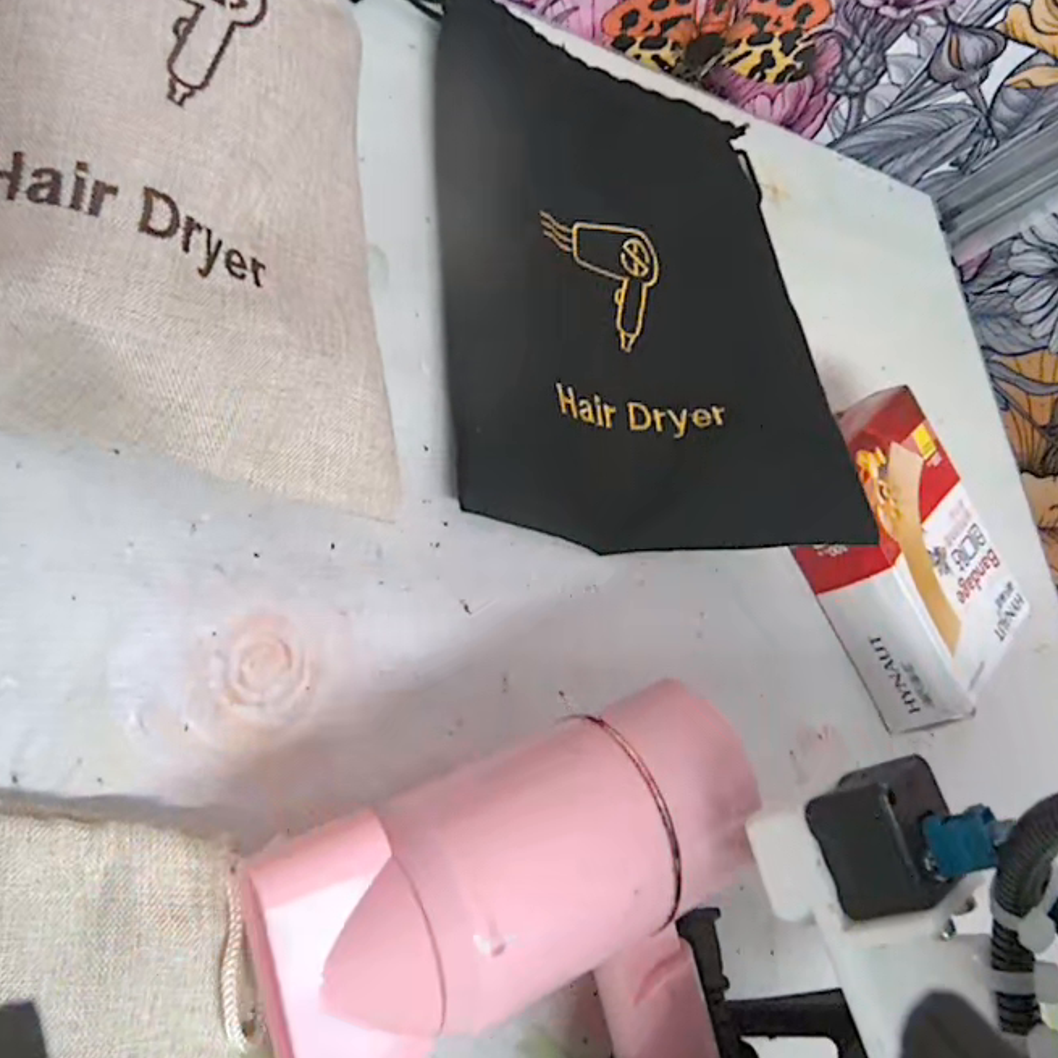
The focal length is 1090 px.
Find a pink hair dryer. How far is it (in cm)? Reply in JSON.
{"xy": [433, 910], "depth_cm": 28.4}
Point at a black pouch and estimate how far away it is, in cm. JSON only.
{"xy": [638, 406], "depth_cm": 50.1}
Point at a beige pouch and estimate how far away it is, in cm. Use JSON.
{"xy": [46, 196], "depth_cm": 28.0}
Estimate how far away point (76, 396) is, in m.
0.290
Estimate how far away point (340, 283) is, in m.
0.361
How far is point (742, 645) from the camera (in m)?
0.499
